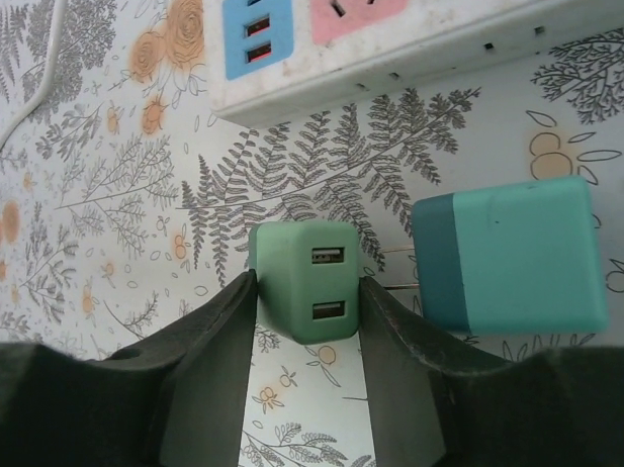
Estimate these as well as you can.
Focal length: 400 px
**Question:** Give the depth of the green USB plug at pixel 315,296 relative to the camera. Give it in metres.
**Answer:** Along the camera's viewing axis, the green USB plug at pixel 315,296 is 0.126 m out.

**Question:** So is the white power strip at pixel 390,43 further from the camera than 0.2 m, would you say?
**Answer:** no

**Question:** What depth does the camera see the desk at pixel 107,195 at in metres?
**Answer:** From where the picture was taken, the desk at pixel 107,195 is about 0.270 m away.

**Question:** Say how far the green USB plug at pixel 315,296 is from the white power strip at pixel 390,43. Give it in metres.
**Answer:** The real-world distance between the green USB plug at pixel 315,296 and the white power strip at pixel 390,43 is approximately 0.080 m.

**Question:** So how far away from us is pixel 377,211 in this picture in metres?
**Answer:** The camera is separated from pixel 377,211 by 0.155 m.

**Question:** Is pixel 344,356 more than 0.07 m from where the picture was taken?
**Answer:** yes

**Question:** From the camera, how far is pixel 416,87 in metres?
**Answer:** The camera is separated from pixel 416,87 by 0.145 m.

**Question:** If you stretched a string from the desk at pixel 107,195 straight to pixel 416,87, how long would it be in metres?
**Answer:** A string stretched from the desk at pixel 107,195 to pixel 416,87 would measure 0.218 m.

